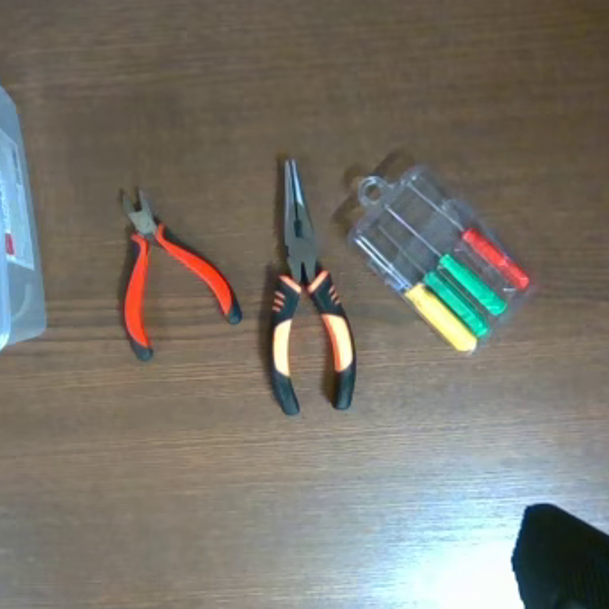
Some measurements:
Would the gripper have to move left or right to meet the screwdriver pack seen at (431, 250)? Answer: right
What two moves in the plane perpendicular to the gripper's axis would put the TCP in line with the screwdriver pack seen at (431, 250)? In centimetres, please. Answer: right 12.8 centimetres; down 4.8 centimetres
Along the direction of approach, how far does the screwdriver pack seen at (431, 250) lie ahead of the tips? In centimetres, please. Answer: 30.2 centimetres
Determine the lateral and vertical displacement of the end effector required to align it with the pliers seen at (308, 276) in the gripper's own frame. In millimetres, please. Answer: right 44 millimetres; down 63 millimetres
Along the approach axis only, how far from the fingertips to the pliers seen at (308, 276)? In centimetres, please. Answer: 28.8 centimetres
